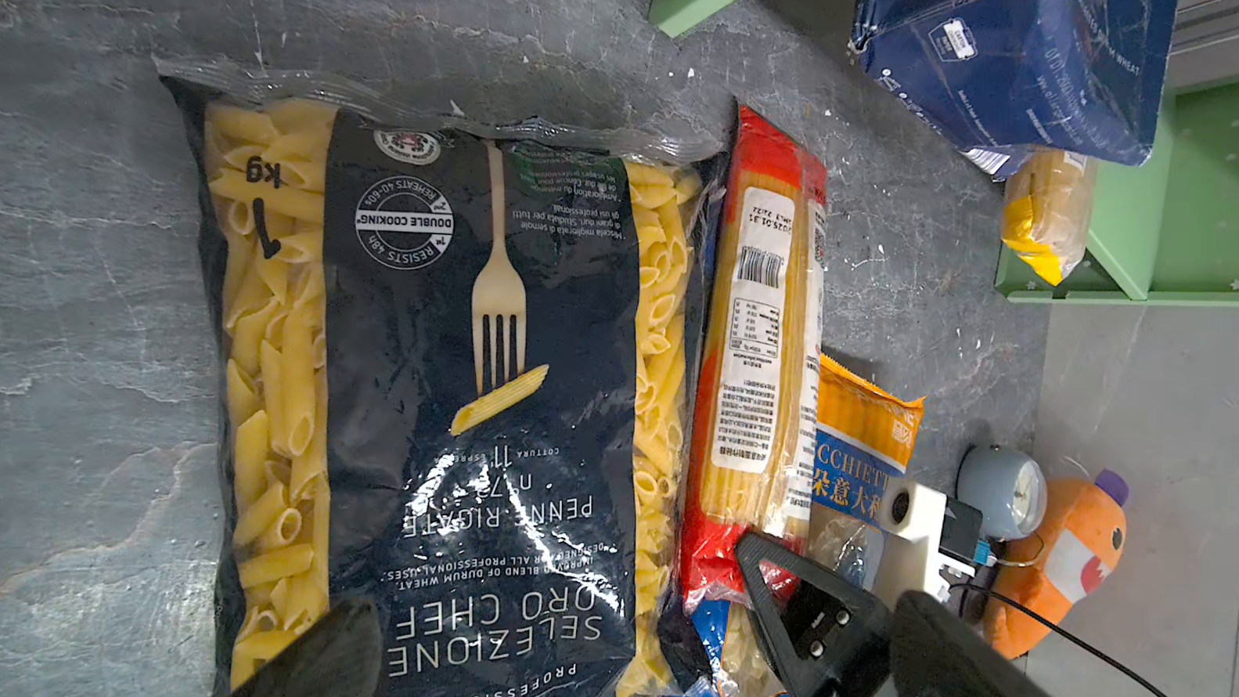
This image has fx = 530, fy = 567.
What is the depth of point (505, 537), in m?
0.190
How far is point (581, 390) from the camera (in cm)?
19.9
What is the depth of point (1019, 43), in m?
0.185
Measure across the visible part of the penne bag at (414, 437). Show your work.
Real size ≈ 17.9 cm
Opposite edges: (223, 420), (687, 462)
Size in pixels = √((687 - 223)² + (462 - 420)²) = 466 px
